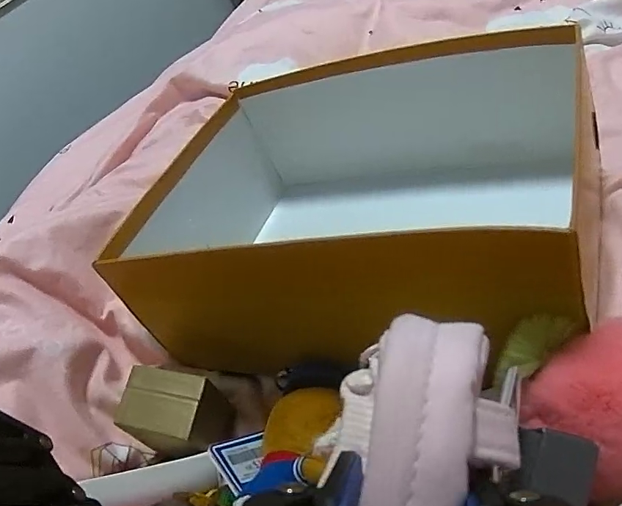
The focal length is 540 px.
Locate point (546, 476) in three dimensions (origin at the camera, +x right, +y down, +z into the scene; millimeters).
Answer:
(77, 73, 159)

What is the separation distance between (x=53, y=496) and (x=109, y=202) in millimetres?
325

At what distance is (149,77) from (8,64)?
0.590 m

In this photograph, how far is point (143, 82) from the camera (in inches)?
74.35

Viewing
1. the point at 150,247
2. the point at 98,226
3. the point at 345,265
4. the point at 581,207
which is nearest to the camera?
the point at 581,207

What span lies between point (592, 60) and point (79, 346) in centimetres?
56.7

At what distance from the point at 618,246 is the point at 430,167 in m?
0.187

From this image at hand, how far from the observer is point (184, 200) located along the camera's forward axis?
0.427 meters

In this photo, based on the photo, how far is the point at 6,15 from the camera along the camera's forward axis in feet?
4.592

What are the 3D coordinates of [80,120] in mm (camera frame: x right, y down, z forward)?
(-770, -454, 1674)

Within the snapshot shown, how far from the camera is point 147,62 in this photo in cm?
189.4

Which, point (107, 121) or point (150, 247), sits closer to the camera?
point (150, 247)

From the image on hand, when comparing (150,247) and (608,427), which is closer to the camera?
(608,427)

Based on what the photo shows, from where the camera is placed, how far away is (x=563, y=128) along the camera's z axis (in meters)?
0.380

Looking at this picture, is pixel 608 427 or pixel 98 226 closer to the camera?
pixel 608 427

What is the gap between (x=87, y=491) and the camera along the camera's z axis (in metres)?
0.263

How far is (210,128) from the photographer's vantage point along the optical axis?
45.3cm

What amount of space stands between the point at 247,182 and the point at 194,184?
6.9 centimetres

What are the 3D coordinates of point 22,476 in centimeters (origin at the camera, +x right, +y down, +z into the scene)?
(-12.6, 8.6, 19.5)

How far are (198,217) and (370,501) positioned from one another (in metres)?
0.354

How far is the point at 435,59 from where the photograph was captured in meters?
0.388

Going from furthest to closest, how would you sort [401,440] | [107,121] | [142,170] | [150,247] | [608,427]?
[107,121]
[142,170]
[150,247]
[608,427]
[401,440]

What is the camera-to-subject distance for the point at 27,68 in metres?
1.489
